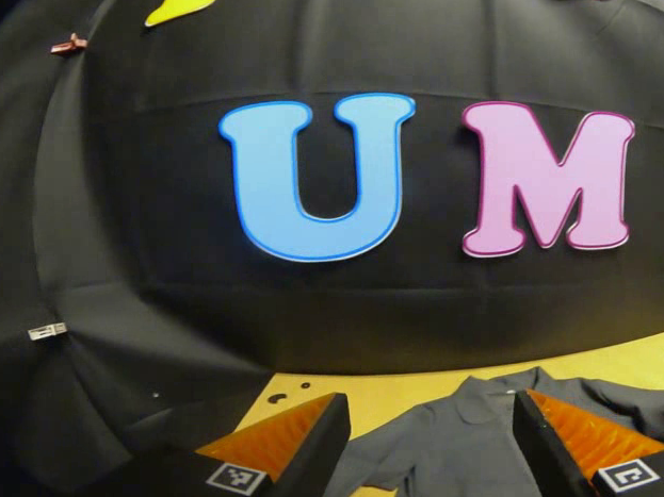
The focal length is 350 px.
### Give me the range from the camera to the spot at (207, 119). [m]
around 0.569m

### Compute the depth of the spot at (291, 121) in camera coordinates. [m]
around 0.552m

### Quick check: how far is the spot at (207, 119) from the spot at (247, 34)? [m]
around 0.200m

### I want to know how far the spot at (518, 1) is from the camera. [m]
around 0.435m

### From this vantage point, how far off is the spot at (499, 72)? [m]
around 0.487m

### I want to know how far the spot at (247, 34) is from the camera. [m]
around 0.522m

